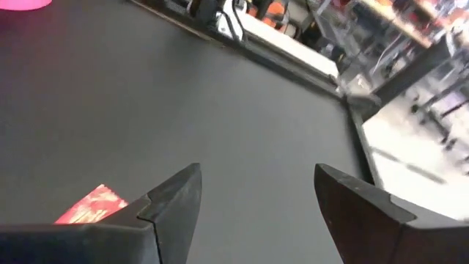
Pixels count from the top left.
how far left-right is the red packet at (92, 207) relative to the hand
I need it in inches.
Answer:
left 5.3 inches
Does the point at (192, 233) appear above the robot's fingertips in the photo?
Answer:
no
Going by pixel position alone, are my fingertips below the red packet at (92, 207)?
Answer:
no
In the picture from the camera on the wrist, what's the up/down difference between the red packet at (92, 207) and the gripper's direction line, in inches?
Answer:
down 3.0 inches
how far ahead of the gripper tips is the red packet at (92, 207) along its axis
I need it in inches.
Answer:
approx. 2.8 inches
